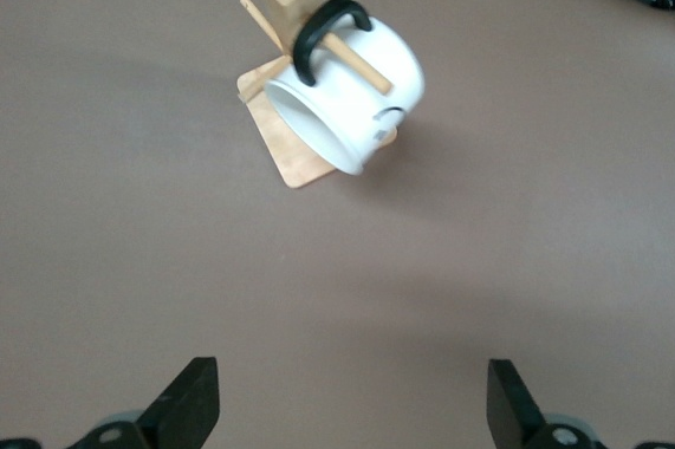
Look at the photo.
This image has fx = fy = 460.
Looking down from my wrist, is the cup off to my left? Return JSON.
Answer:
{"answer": true}
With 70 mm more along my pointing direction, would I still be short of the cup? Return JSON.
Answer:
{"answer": true}
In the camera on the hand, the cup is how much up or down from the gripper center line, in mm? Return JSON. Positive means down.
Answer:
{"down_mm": -111}
